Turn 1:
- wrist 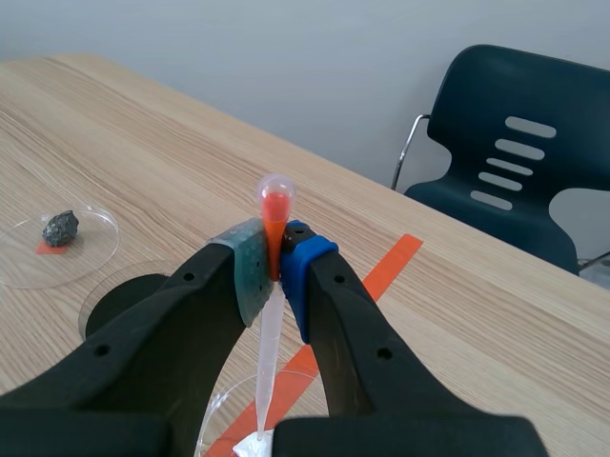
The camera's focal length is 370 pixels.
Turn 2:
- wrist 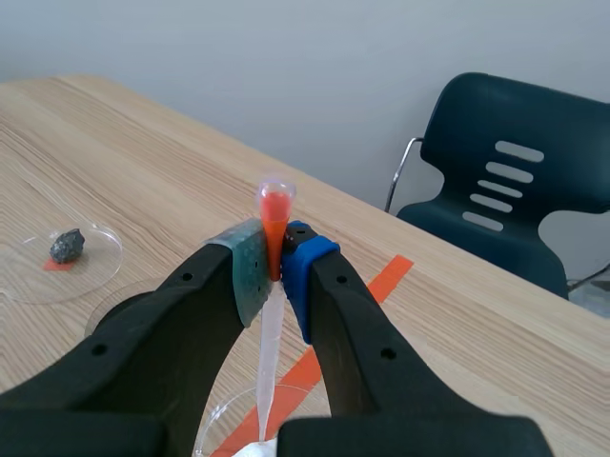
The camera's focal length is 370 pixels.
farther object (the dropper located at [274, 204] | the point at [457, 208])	the point at [457, 208]
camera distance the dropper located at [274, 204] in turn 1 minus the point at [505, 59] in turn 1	-71.3 centimeters
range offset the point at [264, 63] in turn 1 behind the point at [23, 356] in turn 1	71.1 centimeters
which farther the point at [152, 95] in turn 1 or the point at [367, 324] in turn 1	the point at [152, 95] in turn 1
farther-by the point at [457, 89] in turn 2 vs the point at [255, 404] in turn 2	62.2 centimeters
